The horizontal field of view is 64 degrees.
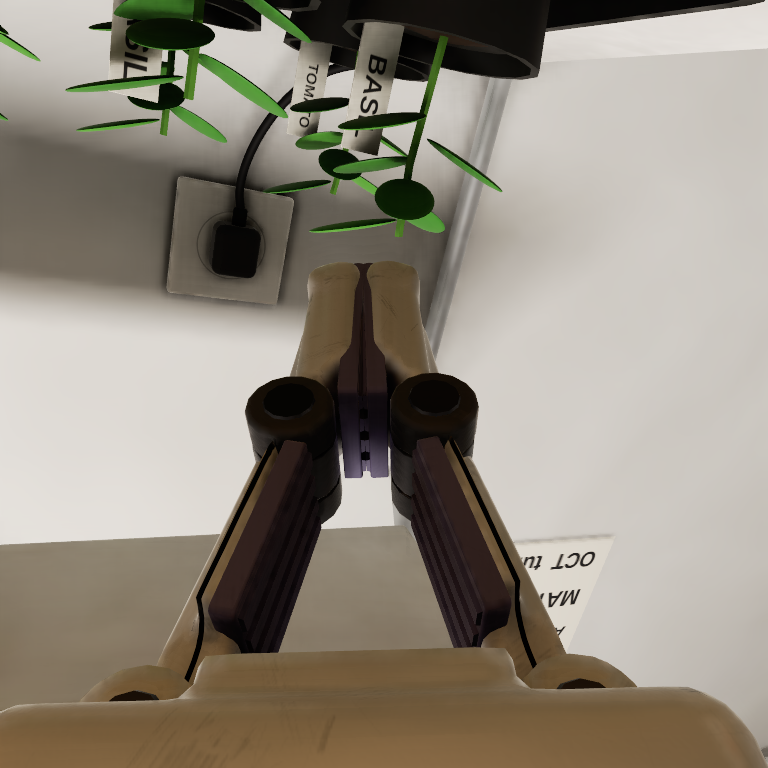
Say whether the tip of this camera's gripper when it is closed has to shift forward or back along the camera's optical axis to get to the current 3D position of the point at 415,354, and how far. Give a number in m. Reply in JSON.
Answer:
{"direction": "back", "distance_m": 0.023}

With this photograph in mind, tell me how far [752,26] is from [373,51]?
0.173 metres

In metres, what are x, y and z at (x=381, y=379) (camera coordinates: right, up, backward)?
(0.000, 0.001, -0.107)

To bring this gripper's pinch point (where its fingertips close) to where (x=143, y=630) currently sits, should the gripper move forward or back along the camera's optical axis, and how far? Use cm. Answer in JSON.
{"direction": "forward", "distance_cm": 17.3}

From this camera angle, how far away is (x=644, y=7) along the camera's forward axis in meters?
0.223

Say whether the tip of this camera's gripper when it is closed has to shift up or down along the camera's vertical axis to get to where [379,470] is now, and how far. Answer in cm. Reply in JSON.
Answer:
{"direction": "down", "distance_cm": 2.7}

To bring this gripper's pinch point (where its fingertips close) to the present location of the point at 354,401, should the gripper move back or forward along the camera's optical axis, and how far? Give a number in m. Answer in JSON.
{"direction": "back", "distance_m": 0.029}

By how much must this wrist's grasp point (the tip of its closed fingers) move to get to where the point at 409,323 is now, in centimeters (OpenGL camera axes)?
(0.9, 0.2, 1.6)

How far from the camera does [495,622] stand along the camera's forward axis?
77mm

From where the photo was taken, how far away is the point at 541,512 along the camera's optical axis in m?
0.724

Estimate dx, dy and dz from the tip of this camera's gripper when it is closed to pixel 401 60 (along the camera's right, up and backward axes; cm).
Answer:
(1.2, 13.5, -13.6)

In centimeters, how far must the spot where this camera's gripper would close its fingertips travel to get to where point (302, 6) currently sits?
13.7

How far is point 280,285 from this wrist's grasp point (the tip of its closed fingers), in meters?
0.370

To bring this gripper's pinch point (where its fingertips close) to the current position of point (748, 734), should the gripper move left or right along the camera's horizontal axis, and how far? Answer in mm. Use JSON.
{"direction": "right", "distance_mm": 35}

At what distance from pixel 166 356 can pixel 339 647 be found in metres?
0.267

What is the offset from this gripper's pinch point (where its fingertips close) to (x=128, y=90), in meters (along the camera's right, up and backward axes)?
(-0.083, 0.091, -0.072)

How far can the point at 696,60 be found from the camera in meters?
0.551

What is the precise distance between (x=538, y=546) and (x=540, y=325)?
0.293m

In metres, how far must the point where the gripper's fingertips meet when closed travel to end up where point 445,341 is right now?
0.442

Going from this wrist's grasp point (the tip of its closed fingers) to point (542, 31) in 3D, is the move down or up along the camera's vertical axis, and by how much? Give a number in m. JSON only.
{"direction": "up", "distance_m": 0.110}
